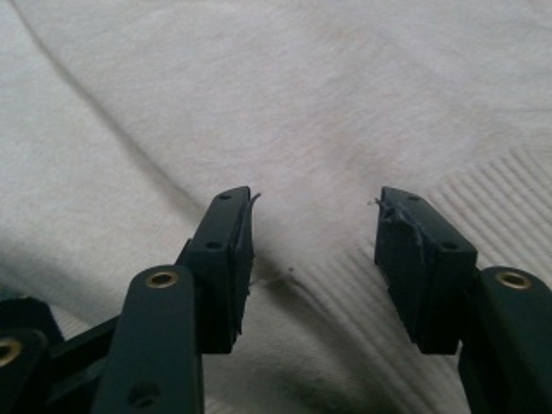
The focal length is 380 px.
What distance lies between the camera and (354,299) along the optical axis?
0.096 meters

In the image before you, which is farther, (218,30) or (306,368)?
(218,30)

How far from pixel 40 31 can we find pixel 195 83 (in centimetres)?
12.0

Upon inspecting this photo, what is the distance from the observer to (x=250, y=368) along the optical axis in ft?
0.307

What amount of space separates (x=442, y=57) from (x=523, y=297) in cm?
15.0

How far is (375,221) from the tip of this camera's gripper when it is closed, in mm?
19

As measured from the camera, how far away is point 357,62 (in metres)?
0.181

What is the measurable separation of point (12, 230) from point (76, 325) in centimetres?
5.0

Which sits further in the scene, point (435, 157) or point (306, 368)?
point (435, 157)

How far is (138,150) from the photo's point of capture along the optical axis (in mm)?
157

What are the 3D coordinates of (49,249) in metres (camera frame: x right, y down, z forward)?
(-0.081, 0.015, 0.136)

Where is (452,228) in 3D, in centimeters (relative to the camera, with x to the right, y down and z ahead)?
(3.8, 0.5, 7.9)

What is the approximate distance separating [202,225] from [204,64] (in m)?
0.133

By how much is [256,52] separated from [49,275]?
140 millimetres

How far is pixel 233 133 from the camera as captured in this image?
0.159 meters

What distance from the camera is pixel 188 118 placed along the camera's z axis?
0.167m

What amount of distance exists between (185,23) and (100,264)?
0.157 metres

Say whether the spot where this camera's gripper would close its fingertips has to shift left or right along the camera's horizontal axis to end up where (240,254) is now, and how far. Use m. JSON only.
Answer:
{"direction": "left", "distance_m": 0.019}

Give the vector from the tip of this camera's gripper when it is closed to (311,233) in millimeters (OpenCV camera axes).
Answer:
(-1, 2, 1)

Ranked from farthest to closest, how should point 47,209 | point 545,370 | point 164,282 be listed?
point 47,209 > point 164,282 > point 545,370

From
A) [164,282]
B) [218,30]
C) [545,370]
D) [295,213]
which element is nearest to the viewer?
[545,370]

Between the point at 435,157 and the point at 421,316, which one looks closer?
the point at 421,316

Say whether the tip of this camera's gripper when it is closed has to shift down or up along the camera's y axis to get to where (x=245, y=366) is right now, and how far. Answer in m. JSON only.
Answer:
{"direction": "down", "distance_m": 0.033}

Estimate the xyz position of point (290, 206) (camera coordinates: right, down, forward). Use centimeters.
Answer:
(0.5, 0.0, 12.4)

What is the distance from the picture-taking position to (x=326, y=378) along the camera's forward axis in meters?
0.089

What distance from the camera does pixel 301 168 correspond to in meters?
0.146

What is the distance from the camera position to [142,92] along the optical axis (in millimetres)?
181
